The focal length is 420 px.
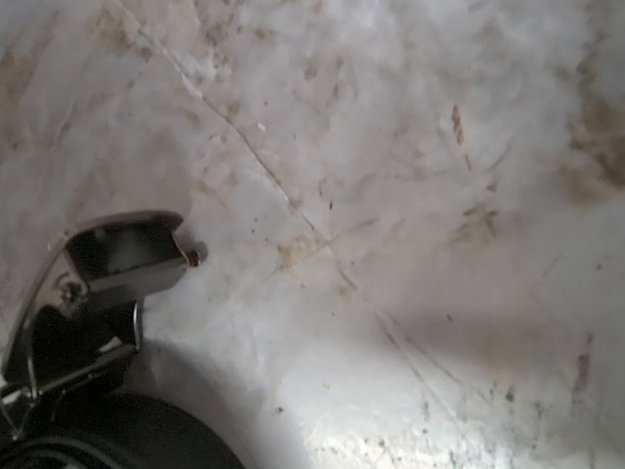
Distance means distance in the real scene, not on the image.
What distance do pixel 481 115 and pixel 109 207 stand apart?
0.467ft

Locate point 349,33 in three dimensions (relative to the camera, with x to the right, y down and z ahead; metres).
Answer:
(0.012, -0.053, 0.126)

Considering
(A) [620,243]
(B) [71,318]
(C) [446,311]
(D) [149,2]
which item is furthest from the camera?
(D) [149,2]

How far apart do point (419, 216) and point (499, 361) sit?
1.71 inches

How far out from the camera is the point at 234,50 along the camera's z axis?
0.146m

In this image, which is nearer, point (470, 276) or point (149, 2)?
point (470, 276)

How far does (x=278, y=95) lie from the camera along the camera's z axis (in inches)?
5.46

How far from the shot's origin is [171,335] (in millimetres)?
167

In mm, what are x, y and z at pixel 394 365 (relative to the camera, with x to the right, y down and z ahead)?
(25, 37, 123)

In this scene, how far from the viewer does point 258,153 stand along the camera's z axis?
14.4 cm

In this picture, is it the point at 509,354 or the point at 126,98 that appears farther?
the point at 126,98

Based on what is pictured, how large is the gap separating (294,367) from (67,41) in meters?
0.147

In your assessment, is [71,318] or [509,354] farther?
[71,318]

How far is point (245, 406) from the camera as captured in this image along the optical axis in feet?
0.498

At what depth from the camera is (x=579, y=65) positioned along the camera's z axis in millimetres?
98

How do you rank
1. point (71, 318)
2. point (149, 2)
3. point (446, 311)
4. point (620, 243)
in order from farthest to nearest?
point (149, 2) > point (71, 318) > point (446, 311) > point (620, 243)

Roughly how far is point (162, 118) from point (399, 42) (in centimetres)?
8.9

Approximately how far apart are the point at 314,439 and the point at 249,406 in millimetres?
27

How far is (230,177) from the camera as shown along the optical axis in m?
0.150

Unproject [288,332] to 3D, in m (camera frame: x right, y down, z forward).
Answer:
(-0.007, 0.031, 0.141)

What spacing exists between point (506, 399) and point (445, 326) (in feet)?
0.081

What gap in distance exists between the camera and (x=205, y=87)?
0.153 metres

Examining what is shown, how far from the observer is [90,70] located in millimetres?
179
